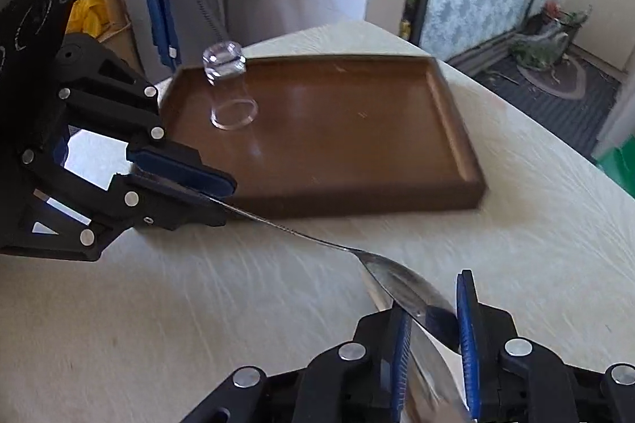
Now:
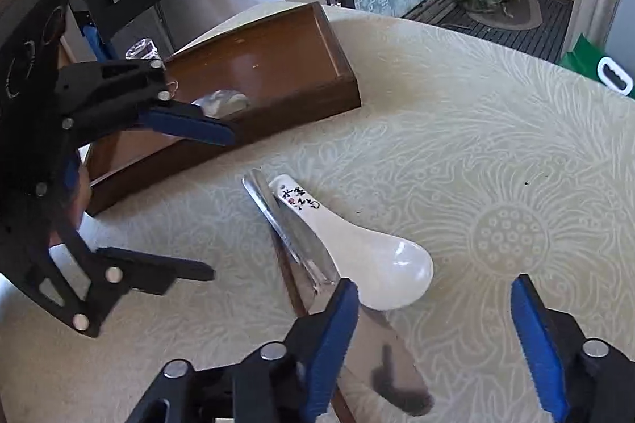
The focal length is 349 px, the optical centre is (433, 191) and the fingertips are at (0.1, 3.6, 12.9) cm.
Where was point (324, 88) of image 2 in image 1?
[451, 184]
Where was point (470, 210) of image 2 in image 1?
[564, 346]
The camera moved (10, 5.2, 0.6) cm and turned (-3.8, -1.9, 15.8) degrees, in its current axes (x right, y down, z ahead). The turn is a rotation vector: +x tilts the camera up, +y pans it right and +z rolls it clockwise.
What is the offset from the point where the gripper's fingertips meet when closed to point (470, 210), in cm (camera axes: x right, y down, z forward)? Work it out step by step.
In image 1: (564, 346)
Lens distortion: too large to triangulate
Depth: about 20.9 cm
Right of the camera = (x - centre x) * depth / focal length = (470 - 433) * 20.9 / 349 = 2.2 cm
Down from the camera = (y - centre y) * depth / focal length = (210 - 191) * 20.9 / 349 = 1.1 cm
Offset = (right, down, depth) - fingertips = (2.2, 1.1, 20.9) - (0.1, 3.6, 12.9) = (2.1, -2.5, 8.0) cm
If I closed now, would that point be between the fingertips? no
